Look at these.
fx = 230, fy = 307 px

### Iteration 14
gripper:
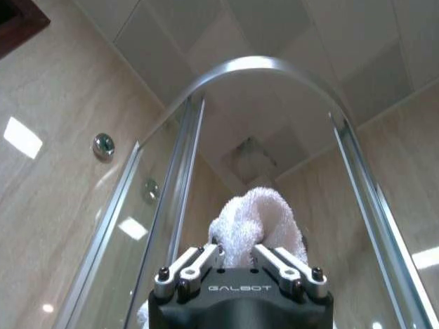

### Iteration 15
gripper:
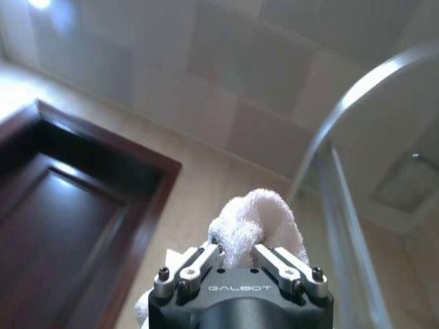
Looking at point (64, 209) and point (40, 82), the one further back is point (40, 82).
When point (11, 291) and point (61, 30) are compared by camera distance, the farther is point (61, 30).
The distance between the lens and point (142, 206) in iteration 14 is 101.9 centimetres.
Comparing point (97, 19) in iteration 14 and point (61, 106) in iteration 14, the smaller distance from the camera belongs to point (61, 106) in iteration 14.
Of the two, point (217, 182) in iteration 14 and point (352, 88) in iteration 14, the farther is point (217, 182) in iteration 14.
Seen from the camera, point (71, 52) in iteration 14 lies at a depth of 108.6 centimetres.
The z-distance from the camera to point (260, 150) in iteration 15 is 136.1 centimetres.
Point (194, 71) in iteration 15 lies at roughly 123.0 centimetres from the camera.
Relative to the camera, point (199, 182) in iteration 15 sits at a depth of 120.8 centimetres.
